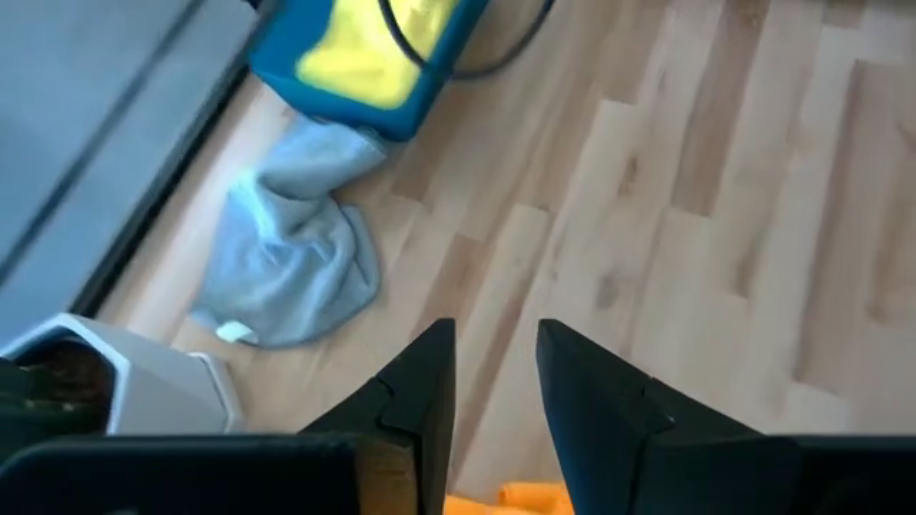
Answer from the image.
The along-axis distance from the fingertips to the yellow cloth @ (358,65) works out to 0.41 metres.
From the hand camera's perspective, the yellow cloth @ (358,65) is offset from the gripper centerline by 0.08 metres up.
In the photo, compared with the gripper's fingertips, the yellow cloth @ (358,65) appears higher.
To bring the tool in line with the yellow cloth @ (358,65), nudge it left.
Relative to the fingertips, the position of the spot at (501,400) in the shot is lower.
